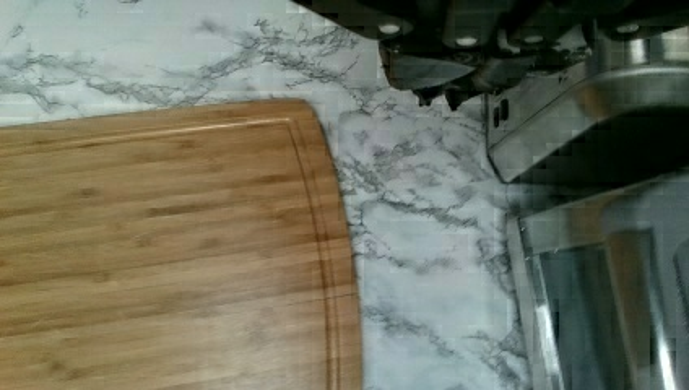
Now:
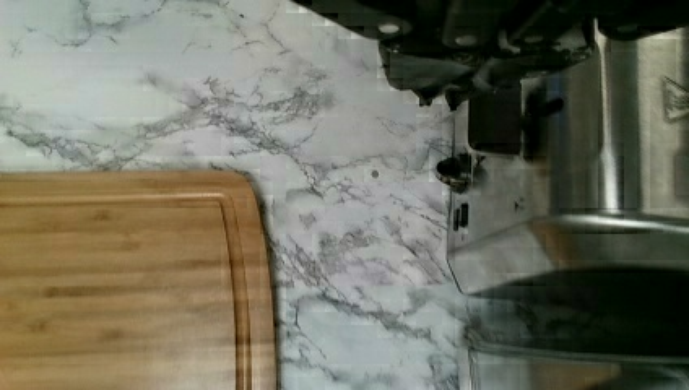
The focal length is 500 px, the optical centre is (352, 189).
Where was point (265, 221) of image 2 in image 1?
[326, 140]
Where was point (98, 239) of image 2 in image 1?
[186, 165]
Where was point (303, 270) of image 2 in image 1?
[362, 179]
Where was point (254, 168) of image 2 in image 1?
[309, 96]
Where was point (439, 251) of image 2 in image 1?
[478, 153]
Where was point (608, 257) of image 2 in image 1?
[640, 101]
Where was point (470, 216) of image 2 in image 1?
[511, 108]
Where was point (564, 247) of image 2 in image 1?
[601, 104]
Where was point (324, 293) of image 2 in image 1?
[382, 197]
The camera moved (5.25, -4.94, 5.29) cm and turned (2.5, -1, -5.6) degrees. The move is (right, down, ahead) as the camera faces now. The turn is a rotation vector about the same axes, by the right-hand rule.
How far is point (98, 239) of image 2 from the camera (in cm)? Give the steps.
Same point in image 1: (186, 165)
Lens distortion: small
Corrected for the turn = (186, 165) rotated by (-2.5, 1, 5.6) degrees = (198, 171)
Parallax in x = 198 - 98 = 100 px
Pixels from centre = 198 - 352 = -154 px
Depth = (focal length * move right - pixels from centre * move ahead) / parallax = (500 * 5.25 - (-154) * 5.29) / 100 = (2625 - (-814.66)) / 100 = 3439.66 / 100 = 34.4 cm
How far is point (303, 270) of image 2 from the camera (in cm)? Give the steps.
Same point in image 1: (362, 179)
Lens distortion: small
Corrected for the turn = (362, 179) rotated by (-2.5, 1, 5.6) degrees = (371, 202)
Parallax in x = 371 - 303 = 68 px
Pixels from centre = 371 - 352 = 19 px
Depth = (focal length * move right - pixels from centre * move ahead) / parallax = (500 * 5.25 - 19 * 5.29) / 68 = (2625 - 100.51) / 68 = 2524.49 / 68 = 37.1 cm
